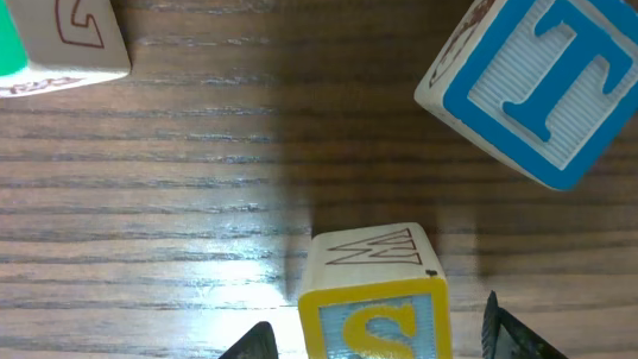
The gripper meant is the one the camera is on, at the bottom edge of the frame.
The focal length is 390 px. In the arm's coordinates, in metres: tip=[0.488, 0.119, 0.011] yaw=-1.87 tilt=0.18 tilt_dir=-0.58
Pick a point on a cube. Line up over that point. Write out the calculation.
Cube: at (372, 304)
Spot straight below the gripper: (369, 348)
Error right in the picture ≈ -0.001 m
Error up in the picture ≈ 0.020 m
Picture right, in the arm's axes = (cos(yaw), sin(yaw)) = (cos(-1.87), sin(-1.87)) = (-0.295, -0.956)
Picture up, in the arm's axes = (-sin(yaw), cos(yaw)) = (0.956, -0.295)
Move = error right × picture right + error up × picture up = -0.001 × (-0.295, -0.956) + 0.020 × (0.956, -0.295) = (0.019, -0.005) m
Target = tip + move = (0.488, 0.119) + (0.019, -0.005) = (0.507, 0.114) m
Distance to move = √(0.019² + (-0.005)²) = 0.01965 m
Lined up before the move (within 0.02 m)? 0.01965 < 0.02, so yes
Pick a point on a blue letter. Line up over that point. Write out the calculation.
Blue letter: at (592, 45)
Spot straight below the gripper: (369, 348)
Error right in the picture ≈ 0.034 m
Error up in the picture ≈ 0.068 m
Picture right, in the arm's axes = (cos(yaw), sin(yaw)) = (cos(-1.87), sin(-1.87)) = (-0.295, -0.956)
Picture up, in the arm's axes = (-sin(yaw), cos(yaw)) = (0.956, -0.295)
Move = error right × picture right + error up × picture up = 0.034 × (-0.295, -0.956) + 0.068 × (0.956, -0.295) = (0.055, -0.053) m
Target = tip + move = (0.488, 0.119) + (0.055, -0.053) = (0.543, 0.066) m
Distance to move = √(0.055² + (-0.053)²) = 0.076 m
Lined up before the move (within 0.02 m)? 0.076 ≥ 0.02, so no
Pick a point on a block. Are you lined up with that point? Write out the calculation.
Block: at (553, 64)
Spot straight below the gripper: (369, 348)
Error right in the picture ≈ 0.029 m
Error up in the picture ≈ 0.065 m
Picture right, in the arm's axes = (cos(yaw), sin(yaw)) = (cos(-1.87), sin(-1.87)) = (-0.295, -0.956)
Picture up, in the arm's axes = (-sin(yaw), cos(yaw)) = (0.956, -0.295)
Move = error right × picture right + error up × picture up = 0.029 × (-0.295, -0.956) + 0.065 × (0.956, -0.295) = (0.054, -0.047) m
Target = tip + move = (0.488, 0.119) + (0.054, -0.047) = (0.542, 0.072) m
Distance to move = √(0.054² + (-0.047)²) = 0.072 m
Lined up (within 0.02 m)? 0.072 ≥ 0.02, so no
